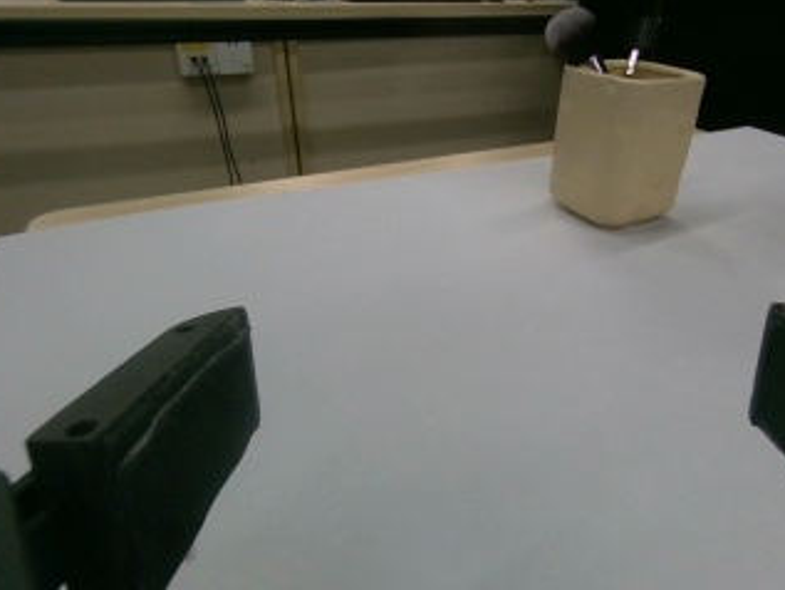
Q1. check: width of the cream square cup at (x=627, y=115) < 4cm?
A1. no

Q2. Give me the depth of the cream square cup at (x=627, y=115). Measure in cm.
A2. 36.1cm

